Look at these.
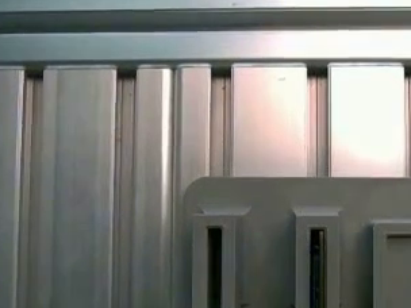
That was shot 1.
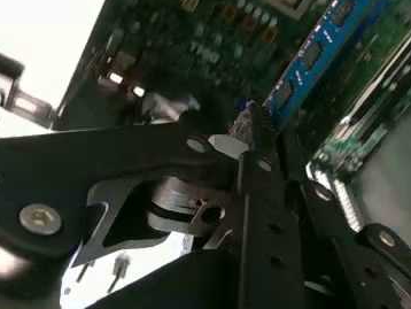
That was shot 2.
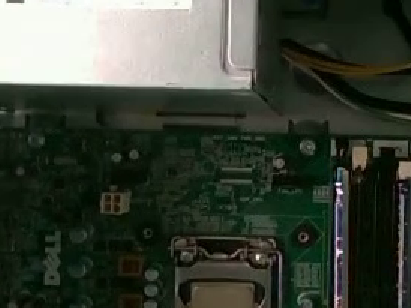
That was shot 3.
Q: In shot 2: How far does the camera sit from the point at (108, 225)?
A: Its depth is about 3.9 in.
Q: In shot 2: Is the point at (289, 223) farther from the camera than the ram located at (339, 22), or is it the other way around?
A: Probably the ram located at (339, 22).
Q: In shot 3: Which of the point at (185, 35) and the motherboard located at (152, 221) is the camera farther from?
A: It would be the motherboard located at (152, 221).
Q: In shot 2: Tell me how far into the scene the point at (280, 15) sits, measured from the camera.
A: I'd say 14.0 in.
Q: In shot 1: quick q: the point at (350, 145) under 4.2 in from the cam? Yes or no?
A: no
